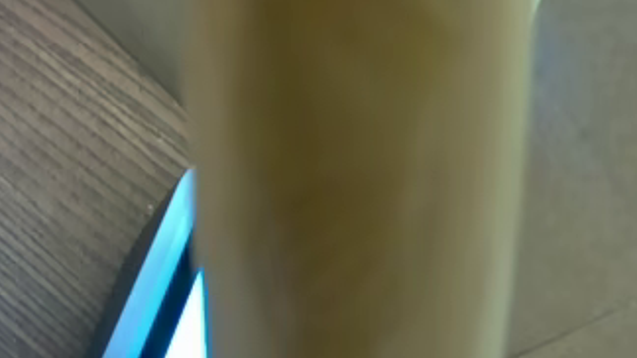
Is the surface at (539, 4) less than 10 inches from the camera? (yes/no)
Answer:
yes
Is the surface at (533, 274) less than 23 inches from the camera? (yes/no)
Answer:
yes
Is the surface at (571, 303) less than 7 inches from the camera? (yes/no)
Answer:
no
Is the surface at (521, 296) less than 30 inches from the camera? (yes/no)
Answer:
yes
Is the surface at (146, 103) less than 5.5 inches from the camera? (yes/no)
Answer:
no
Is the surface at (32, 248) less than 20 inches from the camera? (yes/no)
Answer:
yes
